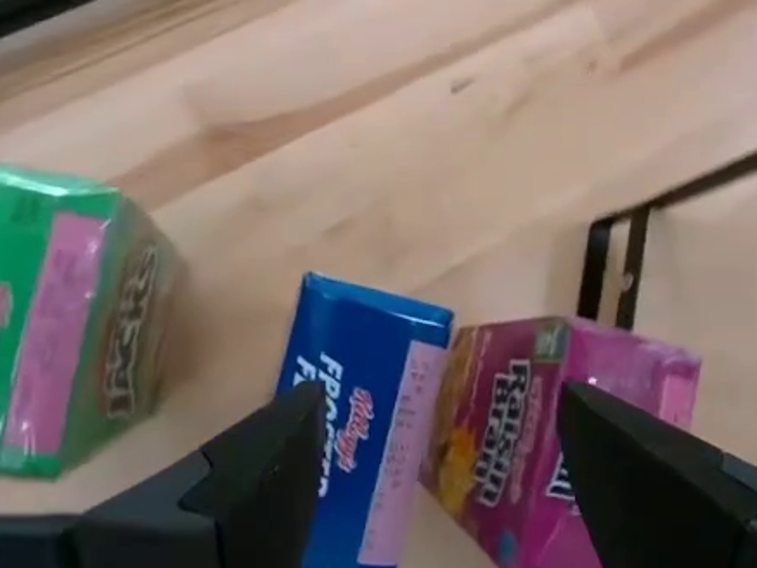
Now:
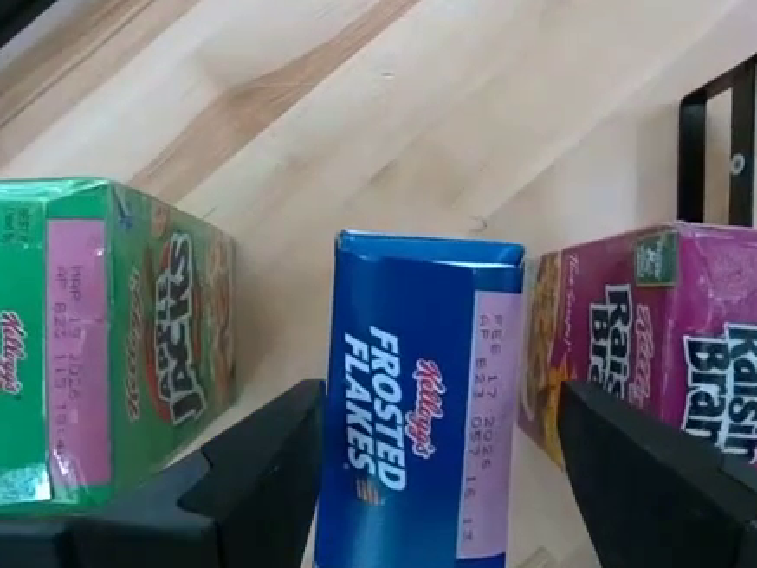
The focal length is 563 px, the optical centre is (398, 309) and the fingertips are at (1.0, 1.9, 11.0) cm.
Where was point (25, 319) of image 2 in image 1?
[15, 292]
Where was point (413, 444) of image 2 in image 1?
[339, 458]
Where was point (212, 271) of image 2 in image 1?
[165, 285]
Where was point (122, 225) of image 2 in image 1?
[119, 230]
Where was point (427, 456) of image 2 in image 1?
[348, 470]
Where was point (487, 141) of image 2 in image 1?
[431, 220]
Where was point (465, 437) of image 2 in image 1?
[382, 458]
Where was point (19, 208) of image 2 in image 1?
[32, 197]
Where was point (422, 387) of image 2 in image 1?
[355, 410]
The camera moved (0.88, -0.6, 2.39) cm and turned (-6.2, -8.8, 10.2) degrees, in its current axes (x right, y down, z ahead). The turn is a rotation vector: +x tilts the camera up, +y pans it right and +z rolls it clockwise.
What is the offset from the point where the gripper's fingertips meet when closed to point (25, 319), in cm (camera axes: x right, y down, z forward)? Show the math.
Same point in image 1: (15, 292)
Lens distortion: small
Without the rotation = (15, 292) rotated by (6.2, 8.8, -10.2) degrees = (127, 290)
Disparity in x = 127 - 25 = 102 px
Pixels from centre = 127 - 398 = -271 px
Depth = (focal length * move right - pixels from centre * move ahead) / disparity = (563 * 0.88 - (-271) * 2.39) / 102 = (495.44 - (-647.69)) / 102 = 1143.13 / 102 = 11.2 cm
Right of the camera = (x - centre x) * depth / focal length = (25 - 398) * 11.2 / 563 = -7.4 cm
Down from the camera = (y - centre y) * depth / focal length = (319 - 309) * 11.2 / 563 = 0.2 cm
Offset = (right, down, depth) - fingertips = (-7.4, 0.2, 11.2) - (1.0, 1.9, 11.0) = (-8.4, -1.7, 0.2) cm
If I closed now, would that point be between the fingertips? no
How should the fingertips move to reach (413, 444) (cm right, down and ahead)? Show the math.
Same point in image 1: (339, 458)
Lens distortion: small
Without the rotation = (339, 458) rotated by (6.2, 8.8, -10.2) degrees = (447, 395)
Disparity in y = 395 - 444 = -49 px
Pixels from centre = 395 - 309 = 86 px
Depth = (focal length * move down - pixels from centre * move ahead) / disparity = (563 * (-0.6) - 86 * 2.39) / (-49) = (-337.8 - 205.54) / (-49) = -543.34 / (-49) = 11.1 cm
Right of the camera = (x - centre x) * depth / focal length = (413 - 398) * 11.1 / 563 = 0.3 cm
Down from the camera = (y - centre y) * depth / focal length = (444 - 309) * 11.1 / 563 = 2.7 cm
Offset = (right, down, depth) - fingertips = (0.3, 2.7, 11.1) - (1.0, 1.9, 11.0) = (-0.7, 0.8, 0.1) cm
If I closed now, would that point be between the fingertips? yes
